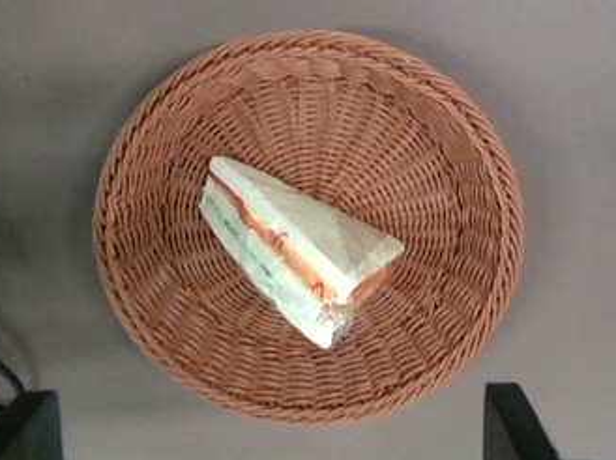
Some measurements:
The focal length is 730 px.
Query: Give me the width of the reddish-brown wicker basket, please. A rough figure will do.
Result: The reddish-brown wicker basket is approximately 29 centimeters in width.
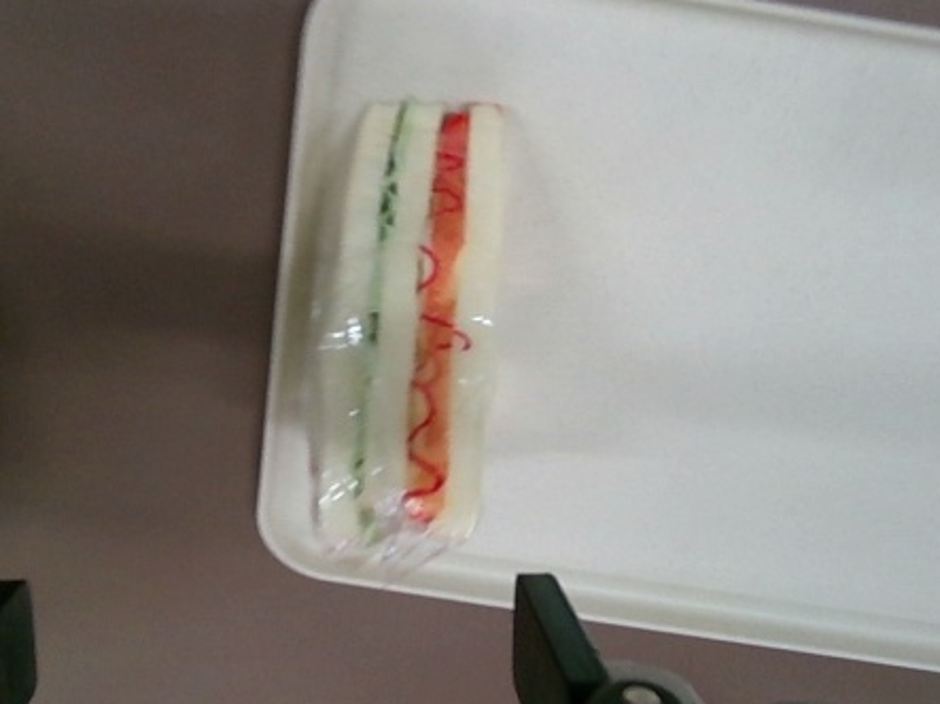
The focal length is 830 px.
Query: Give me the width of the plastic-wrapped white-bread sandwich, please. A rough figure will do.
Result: The plastic-wrapped white-bread sandwich is approximately 5 centimeters in width.
